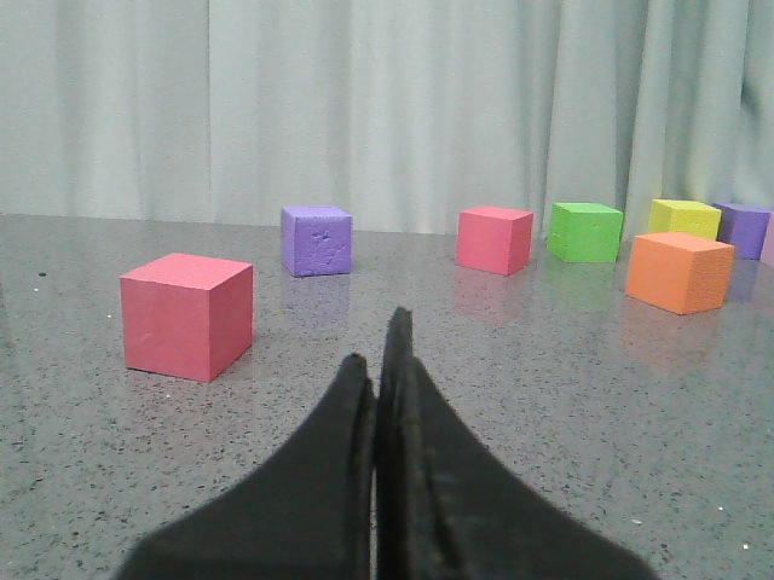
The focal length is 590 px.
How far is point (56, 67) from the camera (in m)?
0.732
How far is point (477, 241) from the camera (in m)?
0.629
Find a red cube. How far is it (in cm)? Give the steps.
Location: (186, 305)
Endpoints: (122, 317), (252, 317)
Apparent span = 252 − 122 = 130 px
True span ≈ 8.0 cm
Distance from the camera = focal length × true span ÷ apparent span = 590 × 8.0 ÷ 130 = 36.3 cm
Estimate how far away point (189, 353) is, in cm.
36.2
